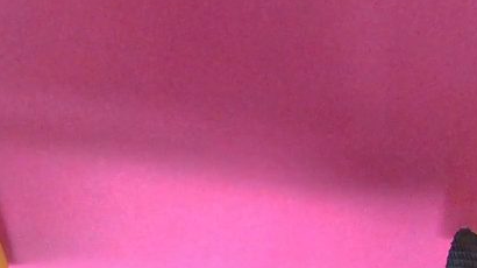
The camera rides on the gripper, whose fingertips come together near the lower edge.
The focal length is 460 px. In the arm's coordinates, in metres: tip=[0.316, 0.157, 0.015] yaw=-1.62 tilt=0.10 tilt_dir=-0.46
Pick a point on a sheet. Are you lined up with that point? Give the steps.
Sheet: pixel (222, 36)
Where the gripper would land: (230, 240)
Offset right in the image ≈ 0.000 m
Offset up in the image ≈ 0.045 m
Image right, in the arm's axes = (cos(yaw), sin(yaw)) = (cos(-1.62), sin(-1.62)) = (-0.049, -0.999)
Image up, in the arm's axes = (-sin(yaw), cos(yaw)) = (0.999, -0.049)
Move = offset right × image right + offset up × image up = 0.000 × (-0.049, -0.999) + 0.045 × (0.999, -0.049) = (0.045, -0.002) m
New position = tip + move = (0.316, 0.157) + (0.045, -0.002) = (0.361, 0.155) m
Length of the move = √(0.045² + (-0.002)²) = 0.045 m
Lined up (within 0.02 m)? 0.045 ≥ 0.02, so no
